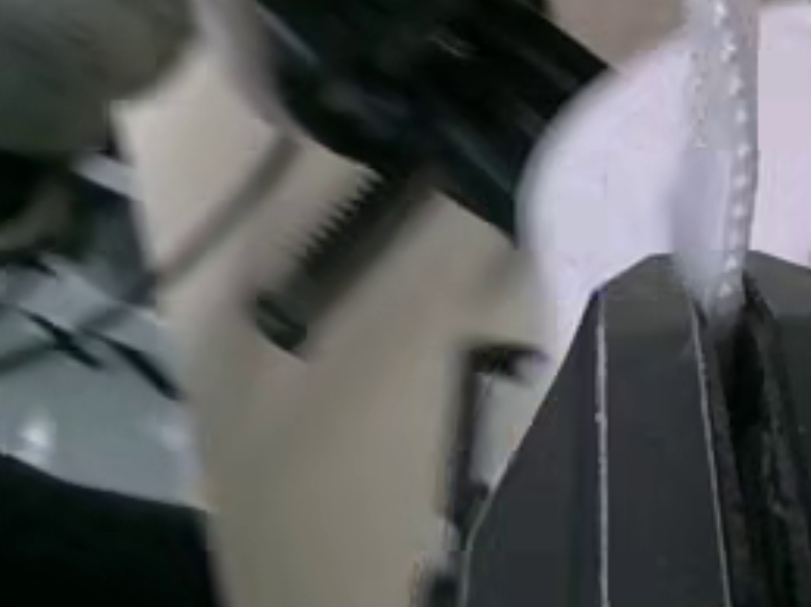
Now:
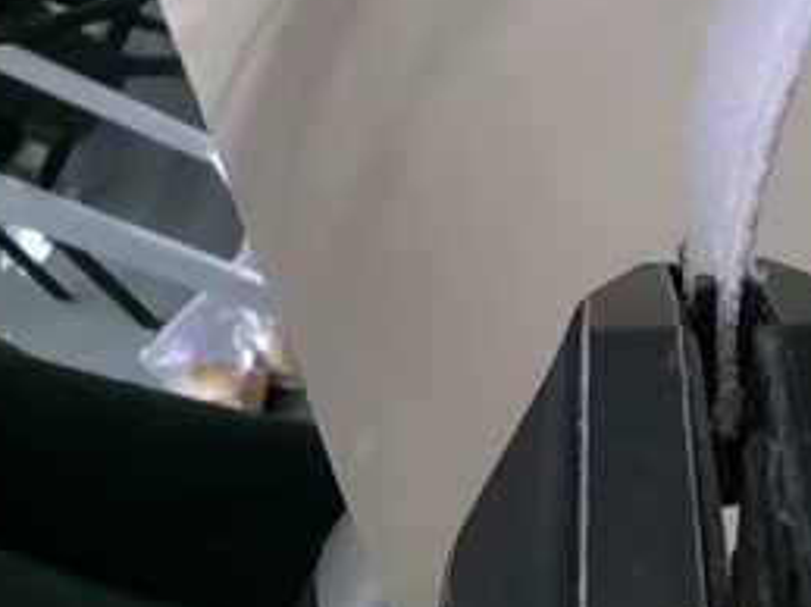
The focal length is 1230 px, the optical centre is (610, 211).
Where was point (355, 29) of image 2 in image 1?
[270, 366]
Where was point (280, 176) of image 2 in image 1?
[207, 490]
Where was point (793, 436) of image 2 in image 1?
on the gripper
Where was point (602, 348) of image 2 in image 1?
on the gripper
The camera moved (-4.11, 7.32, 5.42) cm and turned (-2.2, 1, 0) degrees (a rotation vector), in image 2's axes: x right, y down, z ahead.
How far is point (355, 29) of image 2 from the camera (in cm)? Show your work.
In image 1: (270, 366)
Lens distortion: small
Without the rotation = (270, 366) rotated by (2.2, -1, 0) degrees = (248, 319)
Parallax in y = 319 − 29 = 290 px
Pixels from centre = 319 − 211 = 108 px
Depth = (focal length × move down − pixels from centre × move ahead) ÷ parallax = (1230 × 7.32 − 108 × 5.42) ÷ 290 = (9003.6 − 585.36) ÷ 290 = 8418.24 ÷ 290 = 29.0 cm
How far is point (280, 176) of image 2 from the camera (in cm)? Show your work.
In image 1: (207, 490)
Lens distortion: small
Without the rotation = (207, 490) rotated by (2.2, -1, 0) degrees = (186, 442)
Parallax in y = 442 − 176 = 266 px
Pixels from centre = 442 − 211 = 231 px
Depth = (focal length × move down − pixels from centre × move ahead) ÷ parallax = (1230 × 7.32 − 231 × 5.42) ÷ 266 = (9003.6 − 1252.02) ÷ 266 = 7751.58 ÷ 266 = 29.1 cm
